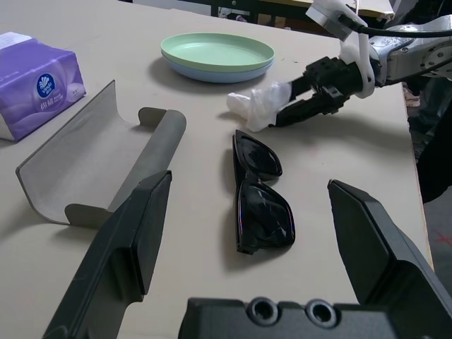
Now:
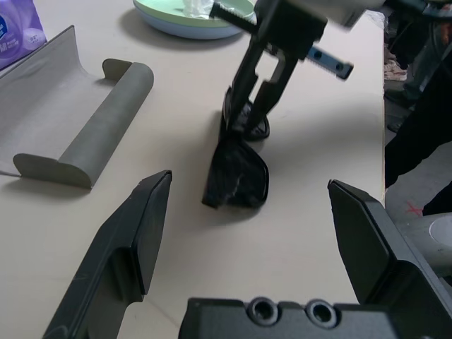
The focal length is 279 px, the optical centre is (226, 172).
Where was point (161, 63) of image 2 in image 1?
[190, 108]
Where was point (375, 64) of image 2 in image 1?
[395, 97]
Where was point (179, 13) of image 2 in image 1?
[204, 61]
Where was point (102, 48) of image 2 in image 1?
[135, 97]
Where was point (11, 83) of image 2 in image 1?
[63, 137]
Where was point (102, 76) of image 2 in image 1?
[137, 123]
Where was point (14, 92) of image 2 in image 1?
[65, 145]
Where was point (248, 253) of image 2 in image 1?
[296, 299]
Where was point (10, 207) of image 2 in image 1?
[60, 256]
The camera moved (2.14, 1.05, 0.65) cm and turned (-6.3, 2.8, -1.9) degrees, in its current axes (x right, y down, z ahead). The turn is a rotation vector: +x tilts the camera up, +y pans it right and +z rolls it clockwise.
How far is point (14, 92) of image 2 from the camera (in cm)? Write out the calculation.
Match in image 1: (65, 145)
Lens distortion: small
Without the rotation = (65, 145) rotated by (6.3, -2.8, 1.9) degrees = (45, 106)
Shift in x = 45 − 14 = 31 px
Pixels from centre = 45 − 226 = -181 px
Depth = (focal length × move right − pixels from centre × move ahead) ÷ shift = (279 × 2.14 − (-181) × 0.65) ÷ 31 = (597.06 − (-117.65)) ÷ 31 = 714.71 ÷ 31 = 23.1 cm
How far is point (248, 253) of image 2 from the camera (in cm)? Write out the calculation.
Match in image 1: (296, 299)
Lens distortion: small
Without the rotation = (296, 299) rotated by (6.3, -2.8, 1.9) degrees = (276, 264)
Shift in x = 276 − 248 = 28 px
Pixels from centre = 276 − 226 = 50 px
Depth = (focal length × move right − pixels from centre × move ahead) ÷ shift = (279 × 2.14 − 50 × 0.65) ÷ 28 = (597.06 − 32.5) ÷ 28 = 564.56 ÷ 28 = 20.2 cm
